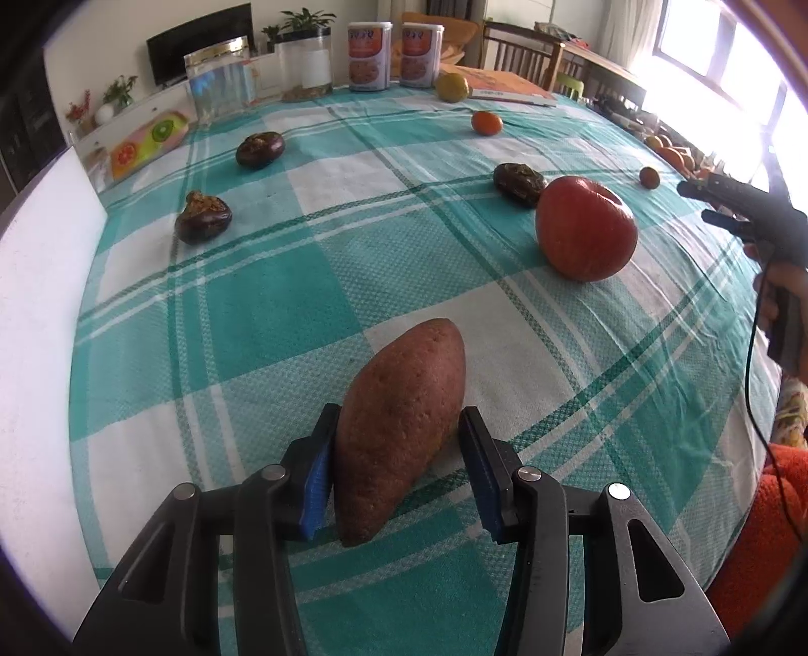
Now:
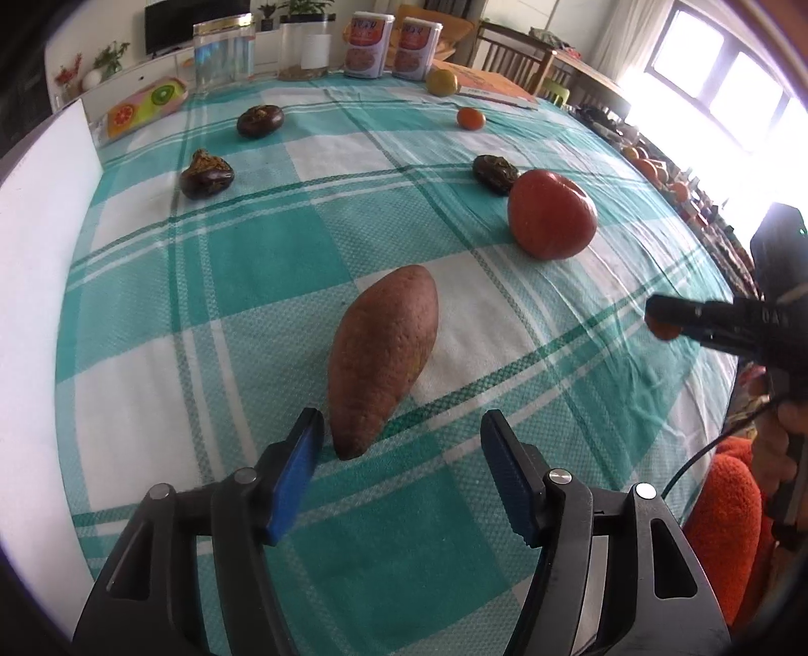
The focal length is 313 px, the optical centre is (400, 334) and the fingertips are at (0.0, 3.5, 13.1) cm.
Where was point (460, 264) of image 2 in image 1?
[486, 299]
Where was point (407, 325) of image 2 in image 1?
[429, 401]
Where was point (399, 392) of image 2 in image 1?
[415, 477]
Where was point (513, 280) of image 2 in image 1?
[547, 312]
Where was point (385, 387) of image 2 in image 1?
[399, 474]
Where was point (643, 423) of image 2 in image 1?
[691, 461]
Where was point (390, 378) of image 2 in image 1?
[405, 463]
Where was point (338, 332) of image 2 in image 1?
[347, 398]
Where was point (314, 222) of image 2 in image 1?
[318, 263]
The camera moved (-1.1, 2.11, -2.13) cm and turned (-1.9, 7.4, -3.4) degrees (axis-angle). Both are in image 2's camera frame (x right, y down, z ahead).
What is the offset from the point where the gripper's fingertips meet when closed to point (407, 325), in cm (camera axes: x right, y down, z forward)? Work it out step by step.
Match in image 1: (429, 401)
Lens distortion: small
Without the rotation = (429, 401) rotated by (1.9, -7.4, 3.4) degrees = (385, 390)
Parallax in y = 390 - 325 = 65 px
Pixels from centre = 390 - 334 = 56 px
Depth = (focal length * move down - pixels from centre * move ahead) / parallax = (313 * 2.11 - 56 * (-2.13)) / 65 = (660.43 - (-119.28)) / 65 = 779.71 / 65 = 12.0 cm
Right of the camera = (x - centre x) * depth / focal length = (407 - 400) * 12.0 / 313 = 0.3 cm
Down from the camera = (y - centre y) * depth / focal length = (325 - 334) * 12.0 / 313 = -0.3 cm
From the fingertips = (right, down, depth) - fingertips = (0.3, -0.3, 12.0) - (0.0, 3.5, 13.1) = (0.3, -3.8, -1.1) cm
Between the fingers? no
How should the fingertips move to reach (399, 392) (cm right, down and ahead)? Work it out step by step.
Match in image 1: (415, 477)
Lens distortion: too large to triangulate
Depth by eye: about 11.5 cm
Right of the camera = (x - centre x) * depth / focal length = (399 - 400) * 11.5 / 313 = 0.0 cm
Down from the camera = (y - centre y) * depth / focal length = (392 - 334) * 11.5 / 313 = 2.1 cm
From the fingertips = (right, down, depth) - fingertips = (0.0, 2.1, 11.5) - (0.0, 3.5, 13.1) = (0.0, -1.4, -1.6) cm
Between the fingers? maybe
